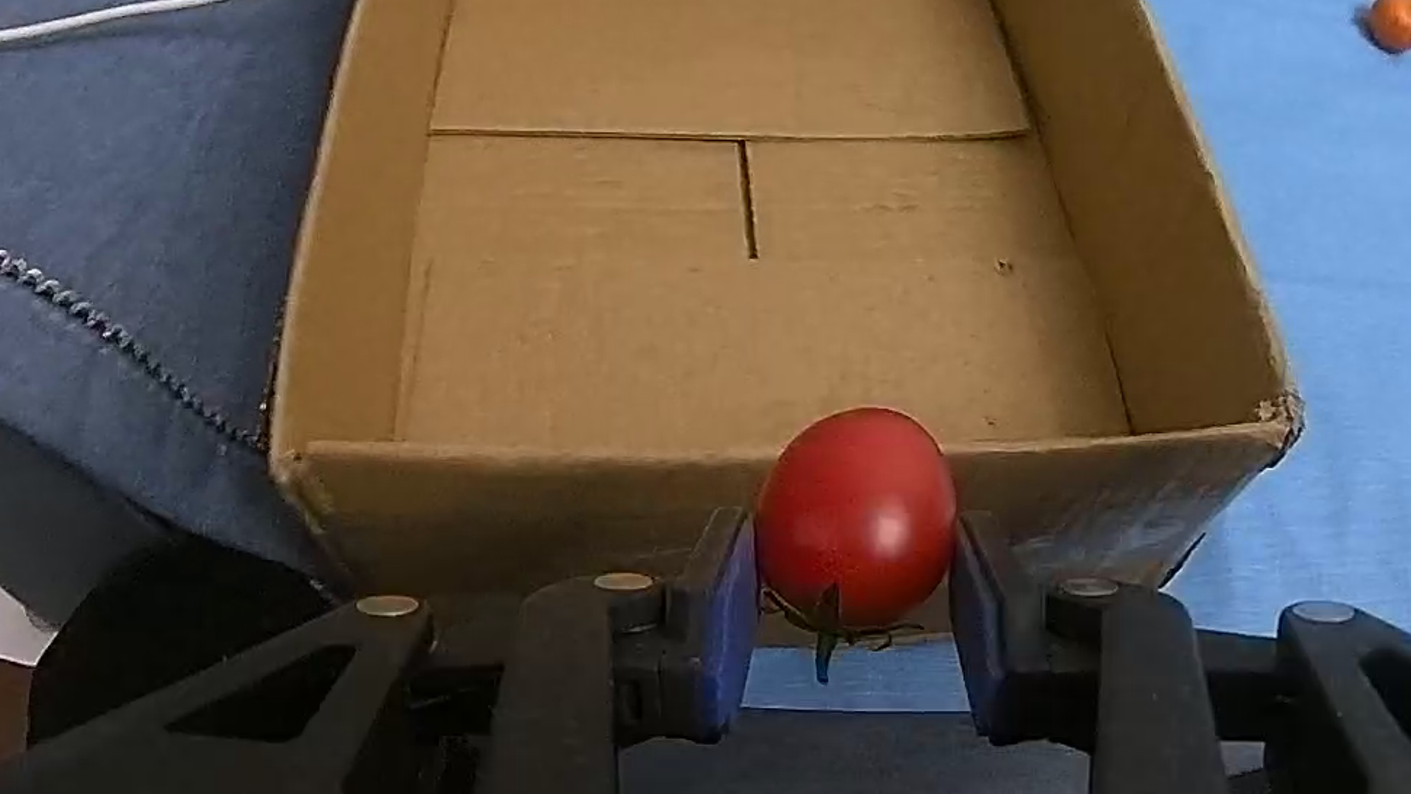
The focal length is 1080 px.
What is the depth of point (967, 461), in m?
0.273
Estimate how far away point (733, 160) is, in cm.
45.5
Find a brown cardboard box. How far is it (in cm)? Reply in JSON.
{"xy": [740, 106], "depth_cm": 47.2}
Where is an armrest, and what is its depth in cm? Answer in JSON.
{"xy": [54, 239], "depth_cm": 24.5}
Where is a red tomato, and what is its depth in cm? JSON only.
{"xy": [853, 514], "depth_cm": 14.0}
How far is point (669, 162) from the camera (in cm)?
44.9
